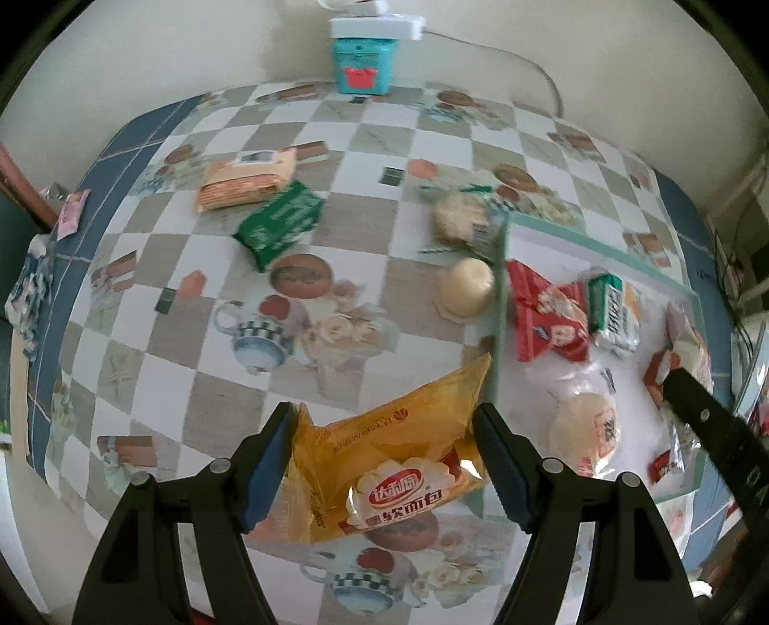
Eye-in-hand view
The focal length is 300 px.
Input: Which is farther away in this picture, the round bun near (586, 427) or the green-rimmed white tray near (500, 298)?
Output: the green-rimmed white tray
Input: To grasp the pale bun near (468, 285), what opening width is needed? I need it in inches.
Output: 1.4 in
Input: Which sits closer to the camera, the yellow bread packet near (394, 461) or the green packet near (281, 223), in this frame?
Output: the yellow bread packet
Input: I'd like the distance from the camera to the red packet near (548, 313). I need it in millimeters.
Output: 185 mm
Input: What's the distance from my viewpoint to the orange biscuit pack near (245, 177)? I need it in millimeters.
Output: 231 mm
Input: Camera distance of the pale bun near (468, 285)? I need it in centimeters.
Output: 19.4 cm
